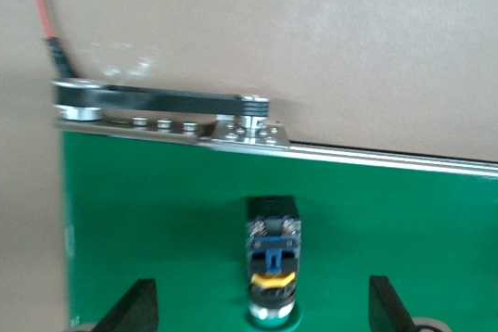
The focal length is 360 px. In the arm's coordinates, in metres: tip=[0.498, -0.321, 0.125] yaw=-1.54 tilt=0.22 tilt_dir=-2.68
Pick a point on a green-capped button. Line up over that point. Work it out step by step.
Green-capped button: at (274, 280)
Going straight down, the gripper lands at: (262, 241)
Gap right in the image ≈ 0.005 m
Gap up in the image ≈ -0.025 m
Image right, in the arm's axes = (cos(yaw), sin(yaw)) = (cos(-1.54), sin(-1.54)) = (0.031, -1.000)
Image up, in the arm's axes = (-sin(yaw), cos(yaw)) = (1.000, 0.031)
Move = gap right × image right + gap up × image up = 0.005 × (0.031, -1.000) + (-0.025) × (1.000, 0.031) = (-0.025, -0.006) m
Target = tip + move = (0.498, -0.321) + (-0.025, -0.006) = (0.473, -0.327) m
Distance to move = √((-0.025)² + (-0.006)²) = 0.026 m
Lined up before moving (within 0.02 m)? 0.026 ≥ 0.02, so no
